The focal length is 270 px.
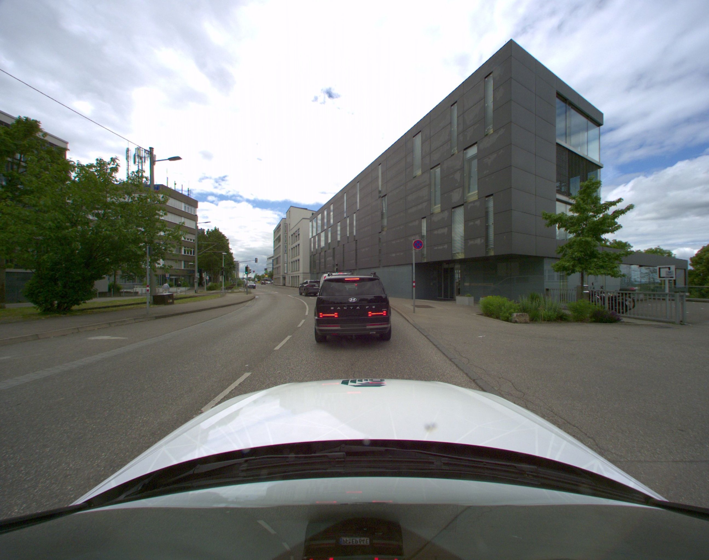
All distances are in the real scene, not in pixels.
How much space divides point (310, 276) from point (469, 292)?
41.3 metres

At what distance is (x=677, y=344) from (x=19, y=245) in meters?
19.8

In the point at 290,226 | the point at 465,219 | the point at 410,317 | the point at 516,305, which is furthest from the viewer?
the point at 290,226

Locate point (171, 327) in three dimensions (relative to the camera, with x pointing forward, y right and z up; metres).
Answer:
(9.36, -6.65, -1.73)

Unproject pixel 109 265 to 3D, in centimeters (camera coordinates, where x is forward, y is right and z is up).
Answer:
(1176, -1107, 58)

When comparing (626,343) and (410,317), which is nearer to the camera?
(626,343)

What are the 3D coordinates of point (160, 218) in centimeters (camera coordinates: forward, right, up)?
(1277, -956, 286)

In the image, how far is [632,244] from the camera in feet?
198

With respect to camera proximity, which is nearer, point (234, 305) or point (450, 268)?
point (234, 305)

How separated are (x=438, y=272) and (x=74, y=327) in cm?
2053

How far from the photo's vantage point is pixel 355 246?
30329mm

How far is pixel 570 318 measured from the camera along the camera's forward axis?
980 centimetres

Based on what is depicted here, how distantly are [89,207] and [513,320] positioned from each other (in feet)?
53.2

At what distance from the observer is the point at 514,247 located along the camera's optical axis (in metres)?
13.0

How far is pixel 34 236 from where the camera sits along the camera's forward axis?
866cm

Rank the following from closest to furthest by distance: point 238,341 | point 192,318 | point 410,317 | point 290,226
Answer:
point 238,341 < point 410,317 < point 192,318 < point 290,226

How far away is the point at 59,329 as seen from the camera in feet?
26.0

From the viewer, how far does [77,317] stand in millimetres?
10341

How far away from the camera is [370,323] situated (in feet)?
19.5

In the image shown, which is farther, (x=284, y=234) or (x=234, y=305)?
(x=284, y=234)

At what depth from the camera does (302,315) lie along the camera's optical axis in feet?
39.3

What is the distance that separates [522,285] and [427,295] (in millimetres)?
7033

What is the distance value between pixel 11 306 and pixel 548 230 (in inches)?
1292
